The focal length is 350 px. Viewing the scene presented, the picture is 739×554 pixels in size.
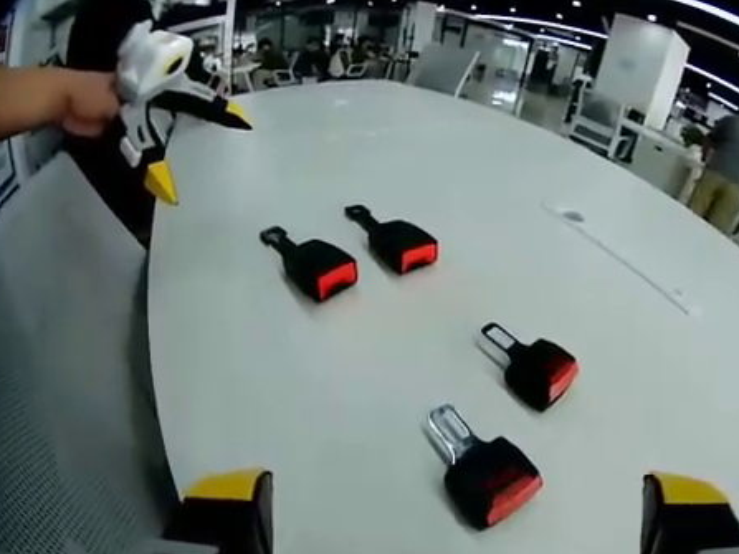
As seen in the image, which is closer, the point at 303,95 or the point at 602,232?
the point at 602,232

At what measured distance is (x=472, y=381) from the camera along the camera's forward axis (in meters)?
0.26

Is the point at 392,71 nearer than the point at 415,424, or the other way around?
the point at 415,424

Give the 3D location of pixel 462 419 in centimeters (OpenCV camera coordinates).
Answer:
(6.4, 10.2, 23.0)

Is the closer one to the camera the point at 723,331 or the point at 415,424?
the point at 415,424

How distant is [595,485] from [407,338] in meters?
0.19

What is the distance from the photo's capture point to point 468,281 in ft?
1.16

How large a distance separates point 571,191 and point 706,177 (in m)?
2.22

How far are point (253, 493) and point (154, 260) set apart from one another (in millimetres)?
412

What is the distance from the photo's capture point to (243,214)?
469 millimetres

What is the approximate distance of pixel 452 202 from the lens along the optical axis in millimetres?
495

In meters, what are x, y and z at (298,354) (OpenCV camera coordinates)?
(-0.060, 0.062, 0.279)

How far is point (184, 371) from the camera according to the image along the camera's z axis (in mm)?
264

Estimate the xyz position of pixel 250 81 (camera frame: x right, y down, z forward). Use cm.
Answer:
(-173.7, -267.6, 409.3)

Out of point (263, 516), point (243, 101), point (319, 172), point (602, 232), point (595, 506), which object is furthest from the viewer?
point (243, 101)

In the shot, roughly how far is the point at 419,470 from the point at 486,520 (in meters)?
0.06

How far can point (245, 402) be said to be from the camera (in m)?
0.24

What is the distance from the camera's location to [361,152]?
2.160 ft

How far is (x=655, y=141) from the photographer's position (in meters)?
2.06

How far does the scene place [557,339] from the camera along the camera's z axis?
0.946 ft

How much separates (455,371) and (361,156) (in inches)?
19.39

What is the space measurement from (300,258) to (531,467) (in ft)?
0.86

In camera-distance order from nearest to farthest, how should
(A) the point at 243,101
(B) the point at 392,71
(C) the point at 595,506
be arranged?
(C) the point at 595,506 → (A) the point at 243,101 → (B) the point at 392,71
